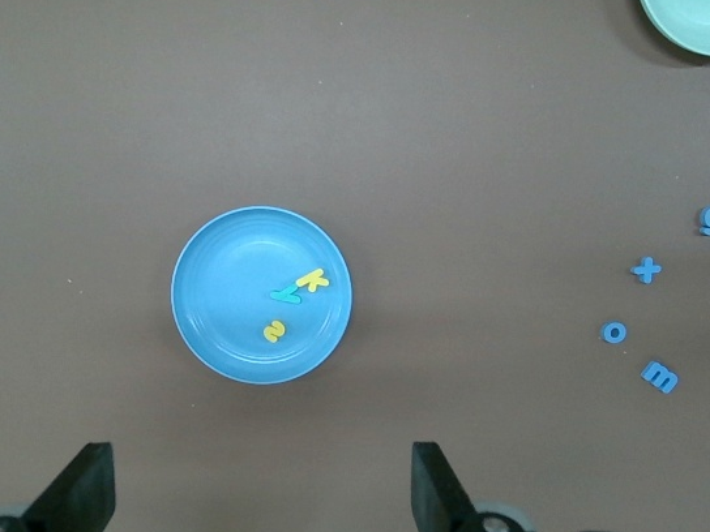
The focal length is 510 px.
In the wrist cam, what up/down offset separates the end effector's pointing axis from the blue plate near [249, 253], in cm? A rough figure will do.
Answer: Up 4 centimeters.
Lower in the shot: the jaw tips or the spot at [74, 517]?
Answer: The spot at [74, 517].
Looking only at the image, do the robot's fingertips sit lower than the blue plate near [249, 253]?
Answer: Yes.
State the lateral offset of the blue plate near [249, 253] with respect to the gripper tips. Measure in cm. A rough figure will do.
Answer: Left 4 centimeters.
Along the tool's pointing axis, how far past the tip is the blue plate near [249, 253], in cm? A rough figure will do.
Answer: About 41 centimeters.
